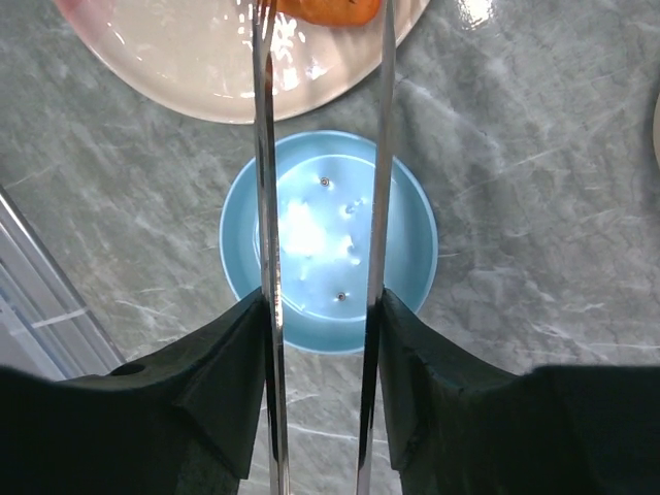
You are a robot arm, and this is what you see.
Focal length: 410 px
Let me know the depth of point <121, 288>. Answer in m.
0.30 m
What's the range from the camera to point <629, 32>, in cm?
17 cm
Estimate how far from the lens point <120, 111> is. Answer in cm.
24 cm
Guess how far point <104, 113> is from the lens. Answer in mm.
240 mm
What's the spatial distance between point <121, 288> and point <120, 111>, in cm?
13 cm
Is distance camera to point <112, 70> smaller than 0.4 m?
yes
